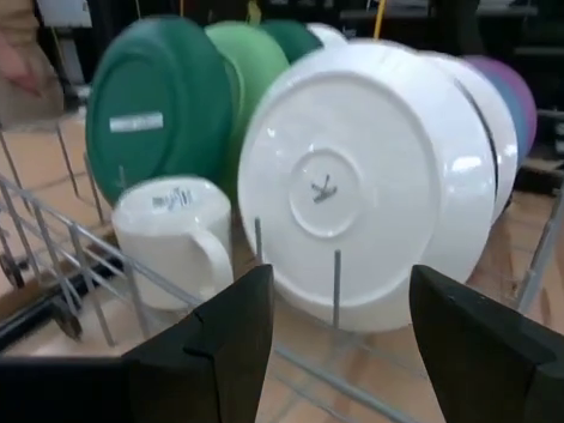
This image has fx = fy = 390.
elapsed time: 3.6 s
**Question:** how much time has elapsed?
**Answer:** 3.6 seconds have elapsed.

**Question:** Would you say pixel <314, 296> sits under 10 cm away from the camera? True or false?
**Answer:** False.

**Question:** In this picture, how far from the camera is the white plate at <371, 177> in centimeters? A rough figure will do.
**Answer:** The z-distance from the camera to the white plate at <371, 177> is 26 cm.

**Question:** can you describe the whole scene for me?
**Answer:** a metal dish rack is filled with dishes standing on edge, with green ones on the left and white ones toward the right, plus some purple and blue at the far right. a white mug sits upside down near the front left. two dark gripper fingers reach in from the bottom, and the background is mostly dark.

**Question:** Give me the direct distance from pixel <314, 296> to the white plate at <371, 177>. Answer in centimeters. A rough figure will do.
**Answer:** The vector from pixel <314, 296> to the white plate at <371, 177> has a length of 10 cm.

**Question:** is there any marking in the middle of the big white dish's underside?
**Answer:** yes, there's a small dark mark inside a raised ring at its center.

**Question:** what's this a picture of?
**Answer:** it's a close view of a wire dish rack holding plates or bowls and an upside-down white mug, with dark gripper fingers in front.

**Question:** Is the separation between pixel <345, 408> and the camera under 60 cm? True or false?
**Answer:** True.

